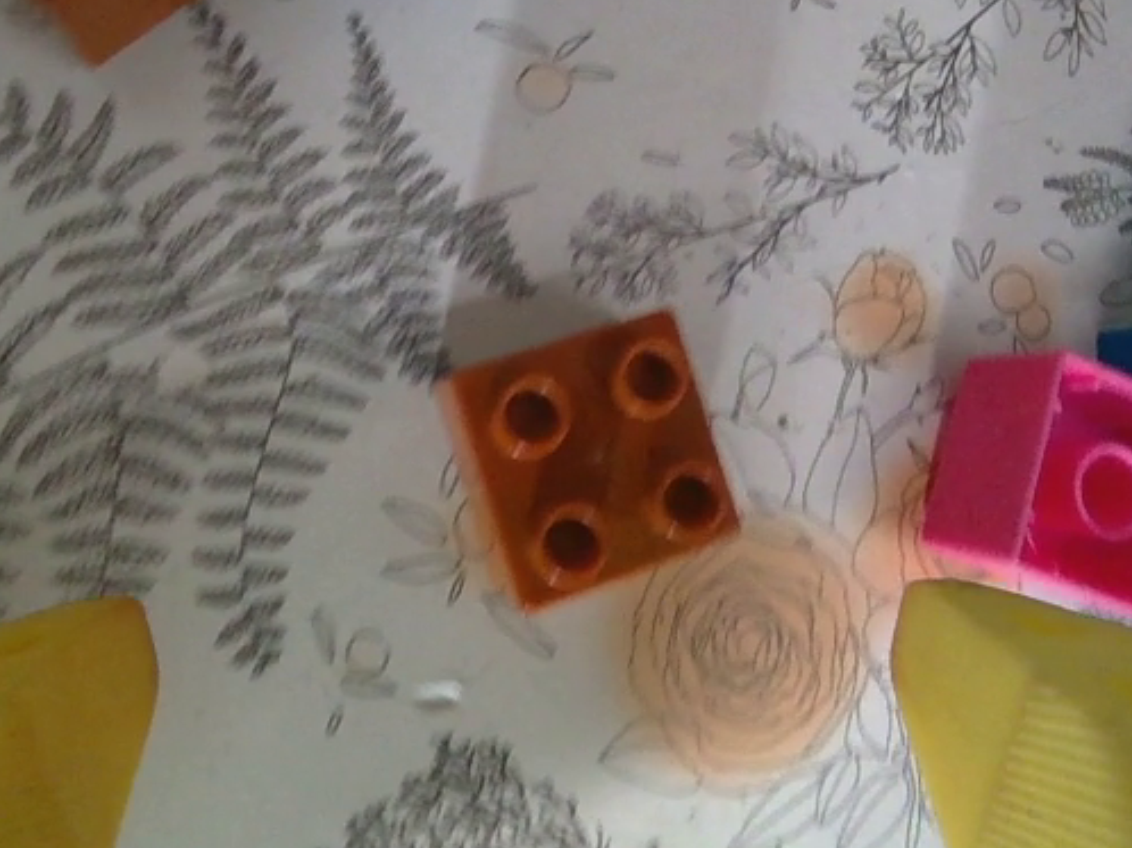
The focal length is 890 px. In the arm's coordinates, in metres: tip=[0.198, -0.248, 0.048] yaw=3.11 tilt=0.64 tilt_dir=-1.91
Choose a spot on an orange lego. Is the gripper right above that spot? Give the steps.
Orange lego: at (589, 458)
Where the gripper would land: (467, 587)
Offset right in the picture: about 0.012 m
Offset up in the picture: about 0.018 m
Picture right, in the arm's axes = (cos(yaw), sin(yaw)) = (cos(3.11), sin(3.11)) = (-1.000, 0.032)
Picture up, in the arm's axes = (-sin(yaw), cos(yaw)) = (-0.032, -1.000)
Move = offset right * picture right + offset up * picture up = 0.012 * (-1.000, 0.032) + 0.018 * (-0.032, -1.000) = (-0.013, -0.018) m
Goal = tip + move = (0.198, -0.248) + (-0.013, -0.018) = (0.185, -0.266) m
Distance to move = sqrt((-0.013)^2 + (-0.018)^2) = 0.022 m
Lined up (within 0.02 m)? 0.022 >= 0.02, so no
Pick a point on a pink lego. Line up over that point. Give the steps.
Pink lego: at (1078, 492)
Where the gripper would land: (467, 587)
Offset right in the picture: about 0.083 m
Offset up in the picture: about 0.013 m
Picture right, in the arm's axes = (cos(yaw), sin(yaw)) = (cos(3.11), sin(3.11)) = (-1.000, 0.032)
Picture up, in the arm's axes = (-sin(yaw), cos(yaw)) = (-0.032, -1.000)
Move = offset right * picture right + offset up * picture up = 0.083 * (-1.000, 0.032) + 0.013 * (-0.032, -1.000) = (-0.083, -0.010) m
Goal = tip + move = (0.198, -0.248) + (-0.083, -0.010) = (0.115, -0.258) m
Distance to move = sqrt((-0.083)^2 + (-0.010)^2) = 0.084 m
Lined up already (within 0.02 m)? 0.084 >= 0.02, so no
